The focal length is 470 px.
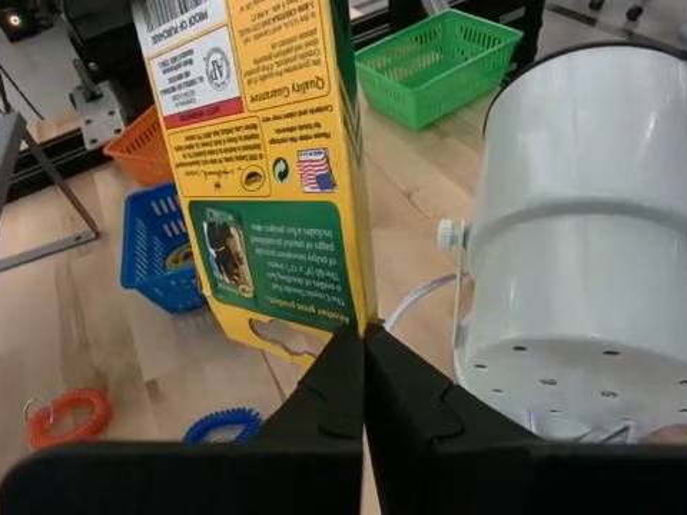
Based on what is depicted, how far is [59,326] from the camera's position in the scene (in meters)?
0.381

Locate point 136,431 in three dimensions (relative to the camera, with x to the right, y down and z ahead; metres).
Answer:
(-0.143, 0.120, 0.309)

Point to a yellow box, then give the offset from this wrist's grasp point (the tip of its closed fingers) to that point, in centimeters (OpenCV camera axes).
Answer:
(266, 172), offset (-2.2, -3.9, -0.6)

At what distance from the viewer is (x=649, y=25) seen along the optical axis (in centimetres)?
221.5

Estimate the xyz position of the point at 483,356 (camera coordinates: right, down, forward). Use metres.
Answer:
(0.056, 0.040, 0.190)

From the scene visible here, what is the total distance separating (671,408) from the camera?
0.178 meters

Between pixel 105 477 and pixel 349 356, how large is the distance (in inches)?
2.19

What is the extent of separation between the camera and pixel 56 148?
550mm

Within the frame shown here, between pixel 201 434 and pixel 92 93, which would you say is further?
pixel 92 93

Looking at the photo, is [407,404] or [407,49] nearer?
[407,404]

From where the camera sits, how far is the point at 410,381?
7.7cm

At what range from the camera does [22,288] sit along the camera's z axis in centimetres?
41.7

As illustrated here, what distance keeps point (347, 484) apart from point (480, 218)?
0.633 feet

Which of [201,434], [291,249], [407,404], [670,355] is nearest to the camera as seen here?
[407,404]

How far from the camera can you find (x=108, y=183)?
1.682 feet

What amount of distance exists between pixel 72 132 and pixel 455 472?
0.650 meters

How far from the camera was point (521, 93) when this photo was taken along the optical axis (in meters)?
0.230

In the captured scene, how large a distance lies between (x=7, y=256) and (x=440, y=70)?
53.0 cm
